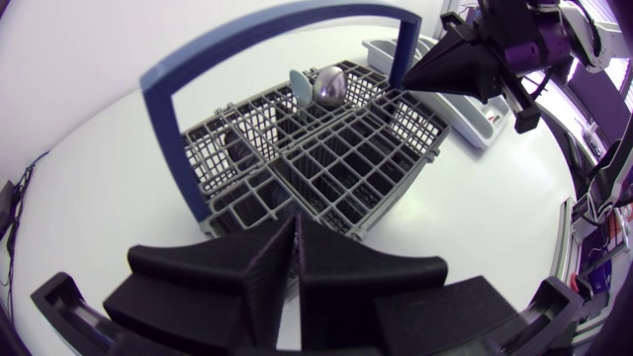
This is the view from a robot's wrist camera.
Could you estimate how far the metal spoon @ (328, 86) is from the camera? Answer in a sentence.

The image puts the metal spoon @ (328, 86) at a depth of 182 millimetres.

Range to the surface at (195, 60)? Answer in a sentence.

The distance between the camera and the surface at (195, 60) comes out to 65 millimetres.

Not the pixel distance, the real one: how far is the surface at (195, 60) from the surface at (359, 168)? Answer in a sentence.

The Euclidean distance from the surface at (195, 60) to the surface at (359, 168) measures 130 millimetres.

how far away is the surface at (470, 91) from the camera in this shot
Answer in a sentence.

The image puts the surface at (470, 91) at a depth of 156 millimetres.

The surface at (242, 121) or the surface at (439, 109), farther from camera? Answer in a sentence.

Between the surface at (242, 121) and the surface at (439, 109), the more distant from the lens is the surface at (439, 109).

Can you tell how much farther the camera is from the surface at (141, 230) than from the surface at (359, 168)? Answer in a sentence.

Subtracting the depth of the surface at (359, 168) from that of the surface at (141, 230) gives 60 millimetres.

